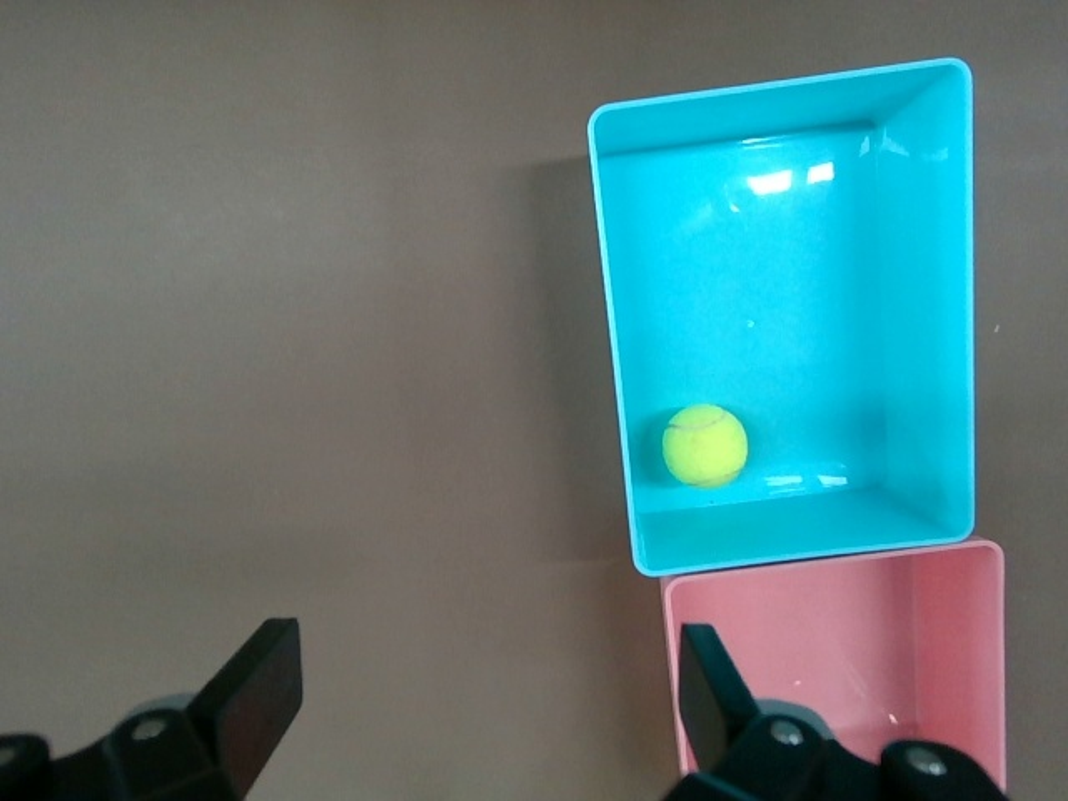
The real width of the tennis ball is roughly 0.064m.
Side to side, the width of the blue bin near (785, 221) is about 0.253m.
